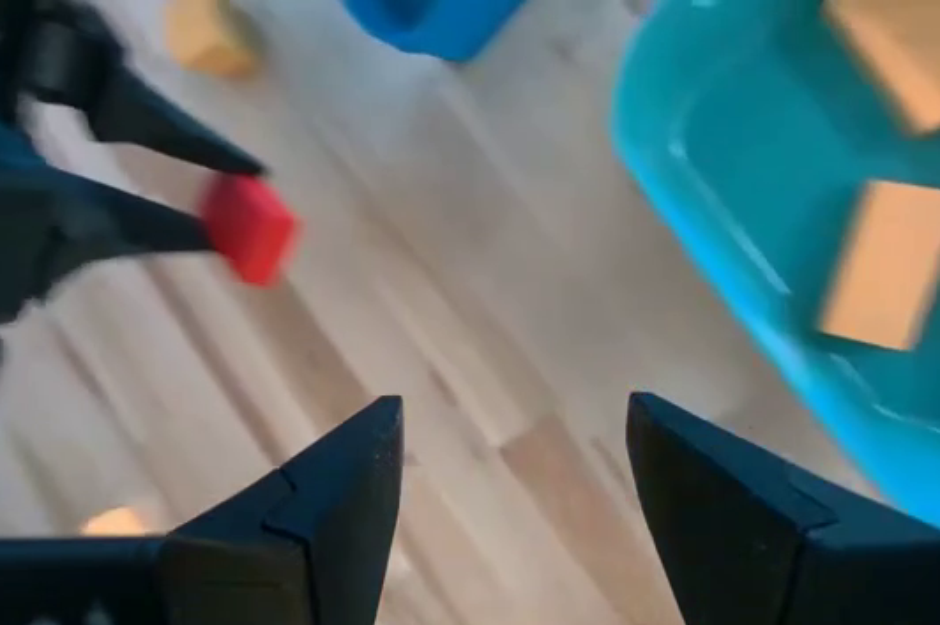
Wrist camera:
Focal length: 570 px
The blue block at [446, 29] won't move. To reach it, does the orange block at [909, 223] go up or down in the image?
up
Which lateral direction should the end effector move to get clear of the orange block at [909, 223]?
left
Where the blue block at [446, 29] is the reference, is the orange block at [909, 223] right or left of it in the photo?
right
